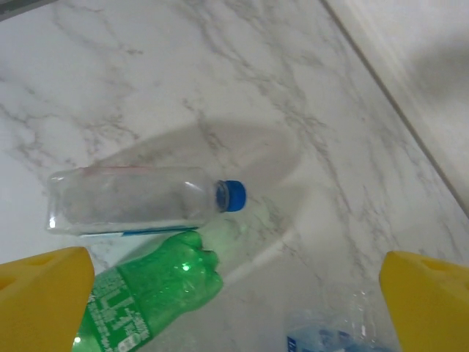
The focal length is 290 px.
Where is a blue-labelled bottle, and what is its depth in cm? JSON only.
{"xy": [93, 201], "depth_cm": 24.6}
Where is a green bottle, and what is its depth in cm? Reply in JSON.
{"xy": [141, 295], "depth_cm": 19.6}
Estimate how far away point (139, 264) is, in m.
0.213
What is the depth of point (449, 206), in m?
0.537
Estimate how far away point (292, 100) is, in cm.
39.0
